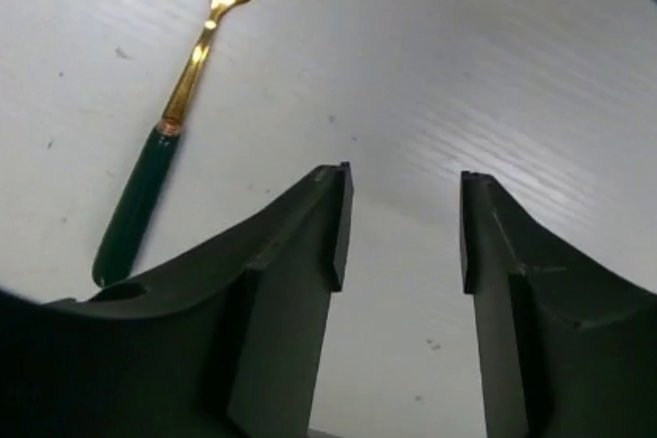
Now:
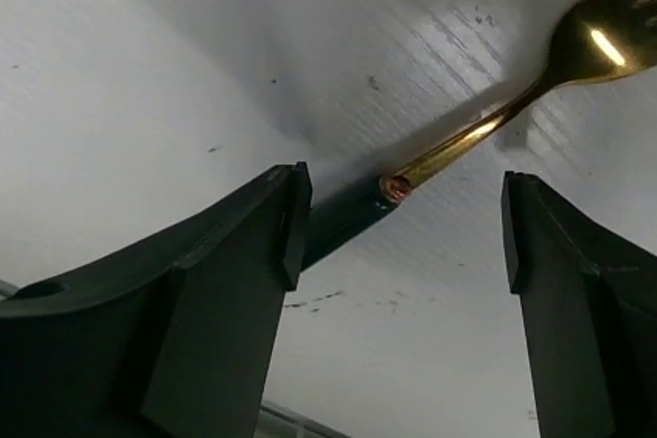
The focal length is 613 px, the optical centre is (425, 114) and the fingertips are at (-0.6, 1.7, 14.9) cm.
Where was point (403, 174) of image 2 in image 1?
[166, 111]
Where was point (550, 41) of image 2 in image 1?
out of view
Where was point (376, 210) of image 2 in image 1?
[164, 147]
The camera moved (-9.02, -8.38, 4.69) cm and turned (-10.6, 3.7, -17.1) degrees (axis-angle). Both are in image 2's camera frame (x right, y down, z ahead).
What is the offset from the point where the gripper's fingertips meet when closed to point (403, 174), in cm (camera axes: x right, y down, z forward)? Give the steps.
In image 1: (166, 111)
Lens distortion: small
Without the rotation = (166, 111) rotated by (10.6, -3.7, 17.1) degrees = (140, -92)
Shift in y = -92 - 174 = -266 px
Pixels from centre = -92 - 114 = -206 px
Depth = (focal length × move down - pixels from centre × move ahead) / shift = (613 × (-8.38) - (-206) × 4.69) / (-266) = (-5136.94 - (-966.14)) / (-266) = -4170.8 / (-266) = 15.7 cm
Right of the camera = (x - centre x) × depth / focal length = (403 - 425) × 15.7 / 613 = -0.6 cm
Down from the camera = (y - centre y) × depth / focal length = (174 - 114) × 15.7 / 613 = 1.5 cm
Offset = (right, down, depth) - fingertips = (-0.6, 1.5, 15.7) - (-0.6, 1.7, 14.9) = (0.0, -0.2, 0.8) cm
Would the fingertips close on that exact spot? maybe
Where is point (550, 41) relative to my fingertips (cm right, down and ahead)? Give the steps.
In image 1: out of view, so can't triangulate
Depth by eye ≈ 13.4 cm
Right of the camera = (x - centre x) × depth / focal length = (550 - 425) × 13.4 / 613 = 2.7 cm
Down from the camera = (y - centre y) × depth / focal length = (41 - 114) × 13.4 / 613 = -1.6 cm
Offset = (right, down, depth) - fingertips = (2.7, -1.6, 13.4) - (-0.6, 1.7, 14.9) = (3.3, -3.3, -1.5) cm
Would the fingertips close on that exact spot? no
